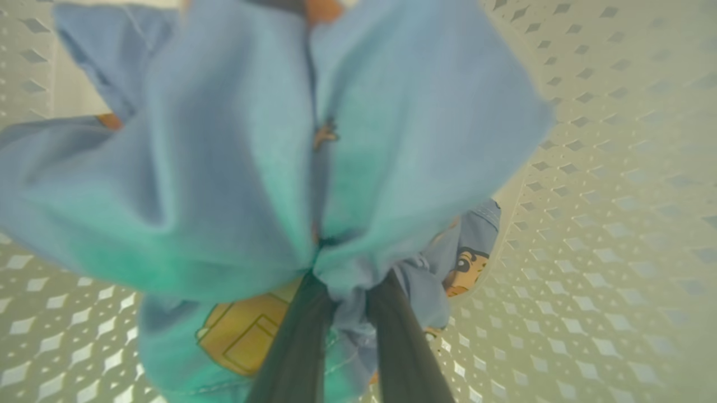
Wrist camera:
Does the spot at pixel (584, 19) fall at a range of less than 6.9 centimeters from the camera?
no

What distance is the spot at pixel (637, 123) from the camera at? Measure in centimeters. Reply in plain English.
Relative to the camera, the spot at pixel (637, 123) sits at a depth of 10.6 centimeters.

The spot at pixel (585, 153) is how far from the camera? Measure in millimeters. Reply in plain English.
Looking through the camera, the spot at pixel (585, 153) is about 127 millimeters away.

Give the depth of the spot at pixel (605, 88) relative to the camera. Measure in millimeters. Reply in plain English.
Looking through the camera, the spot at pixel (605, 88) is about 114 millimeters away.

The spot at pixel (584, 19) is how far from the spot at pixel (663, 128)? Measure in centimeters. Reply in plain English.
The distance of the spot at pixel (663, 128) from the spot at pixel (584, 19) is about 5.2 centimeters.

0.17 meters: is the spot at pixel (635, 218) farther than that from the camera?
no

